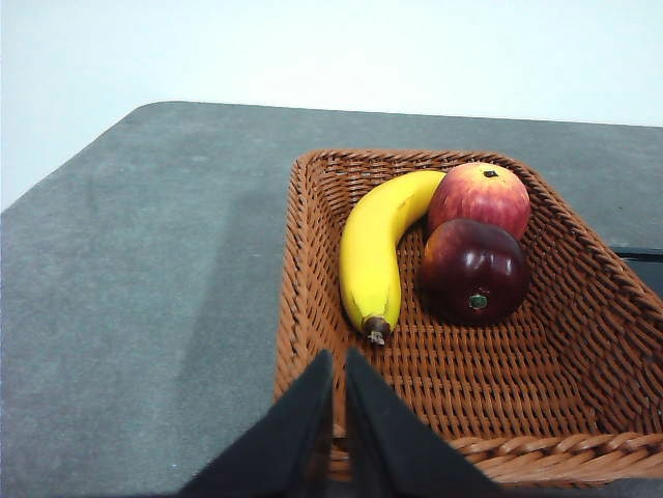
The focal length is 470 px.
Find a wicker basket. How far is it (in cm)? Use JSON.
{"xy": [549, 394], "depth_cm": 25.9}
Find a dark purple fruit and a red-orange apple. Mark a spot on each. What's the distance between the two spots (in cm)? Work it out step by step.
Dark purple fruit: pixel (474, 270), depth: about 27.2 cm
Red-orange apple: pixel (482, 192), depth: about 32.0 cm
Offset across the image: about 5.4 cm
Depth offset = 32.0 - 27.2 = 4.8 cm
Distance = sqrt(offset across the image^2 + depth offset^2) = sqrt(5.4^2 + 4.8^2) = 7.2 cm
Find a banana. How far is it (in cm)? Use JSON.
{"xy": [378, 220], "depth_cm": 32.8}
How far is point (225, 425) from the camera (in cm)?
24.0
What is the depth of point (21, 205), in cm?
41.7
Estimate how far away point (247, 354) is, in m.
0.282
